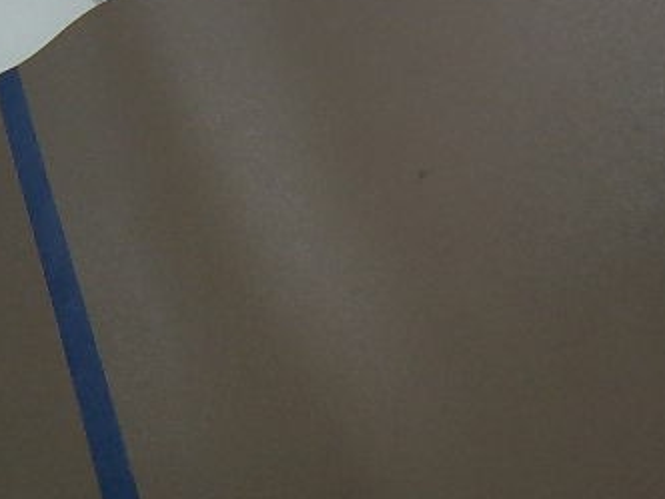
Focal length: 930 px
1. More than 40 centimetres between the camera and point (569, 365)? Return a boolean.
false
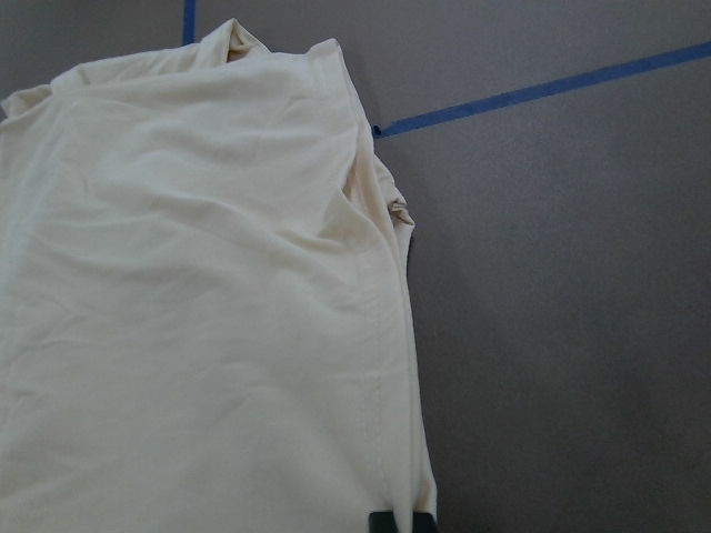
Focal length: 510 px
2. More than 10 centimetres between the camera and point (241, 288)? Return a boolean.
true
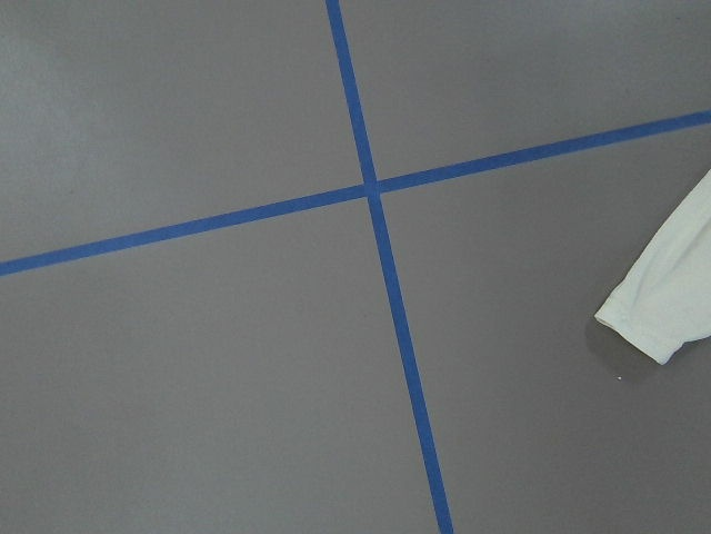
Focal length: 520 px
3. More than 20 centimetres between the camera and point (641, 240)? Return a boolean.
true
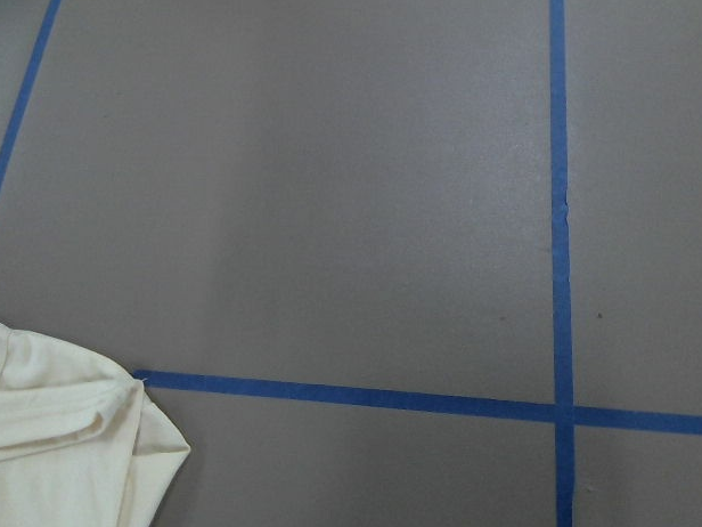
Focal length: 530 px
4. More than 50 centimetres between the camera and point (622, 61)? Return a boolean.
false
